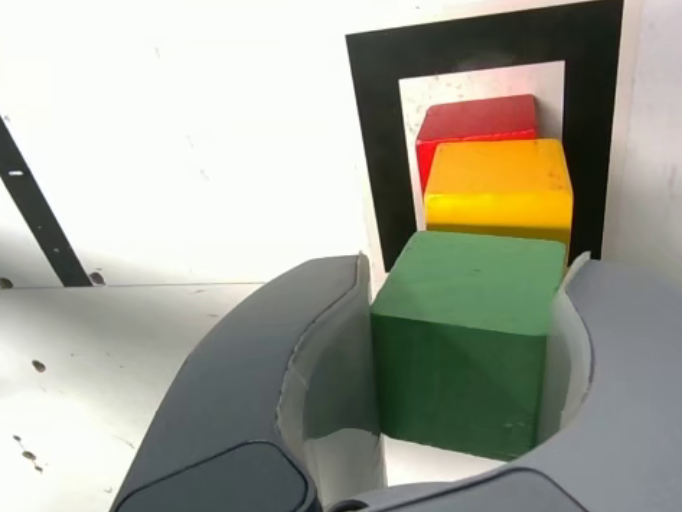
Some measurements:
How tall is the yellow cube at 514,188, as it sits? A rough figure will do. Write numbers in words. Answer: Three inches
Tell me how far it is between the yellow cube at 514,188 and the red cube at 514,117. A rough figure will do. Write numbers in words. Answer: Two inches
